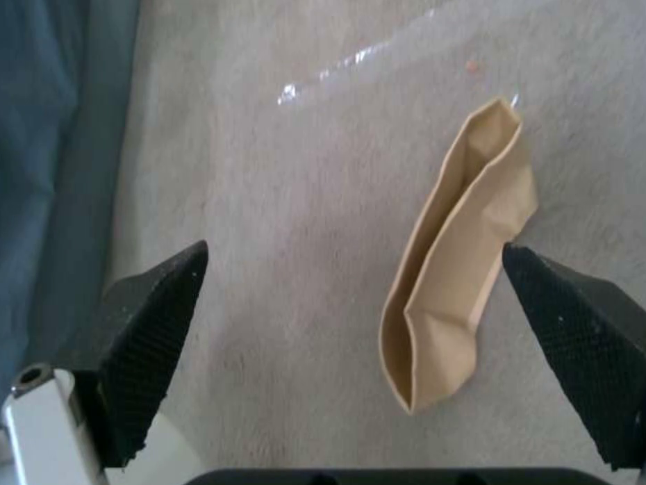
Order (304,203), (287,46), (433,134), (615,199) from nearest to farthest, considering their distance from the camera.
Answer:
(615,199)
(433,134)
(304,203)
(287,46)

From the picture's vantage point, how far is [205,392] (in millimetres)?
423

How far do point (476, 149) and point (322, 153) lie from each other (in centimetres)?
17.4

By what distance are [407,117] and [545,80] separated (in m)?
0.127

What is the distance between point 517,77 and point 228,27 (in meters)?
0.450

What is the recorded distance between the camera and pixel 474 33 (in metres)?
0.345

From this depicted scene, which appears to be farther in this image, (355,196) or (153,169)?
(153,169)

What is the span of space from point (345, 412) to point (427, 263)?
0.138 metres

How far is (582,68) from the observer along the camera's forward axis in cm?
28.8

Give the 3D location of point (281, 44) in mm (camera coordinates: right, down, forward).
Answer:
(-60, -216, 490)

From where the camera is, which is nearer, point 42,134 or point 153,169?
point 42,134

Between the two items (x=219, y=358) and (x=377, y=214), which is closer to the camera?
(x=377, y=214)

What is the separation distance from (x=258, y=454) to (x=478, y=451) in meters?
0.224

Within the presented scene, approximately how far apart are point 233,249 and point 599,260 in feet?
1.264

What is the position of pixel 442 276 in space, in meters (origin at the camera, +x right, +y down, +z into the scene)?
(0.102, 0.022, 0.290)

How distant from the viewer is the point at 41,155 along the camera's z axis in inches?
19.12

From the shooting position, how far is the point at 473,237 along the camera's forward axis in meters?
0.294

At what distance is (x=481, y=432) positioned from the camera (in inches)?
10.62

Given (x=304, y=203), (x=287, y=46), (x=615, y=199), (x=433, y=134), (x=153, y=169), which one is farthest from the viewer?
(x=153, y=169)

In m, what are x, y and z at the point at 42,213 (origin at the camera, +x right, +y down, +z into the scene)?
(-0.391, -0.030, 0.471)

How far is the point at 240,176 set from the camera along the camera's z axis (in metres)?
0.474

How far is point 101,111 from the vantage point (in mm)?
609

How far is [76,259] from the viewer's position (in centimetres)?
52.5
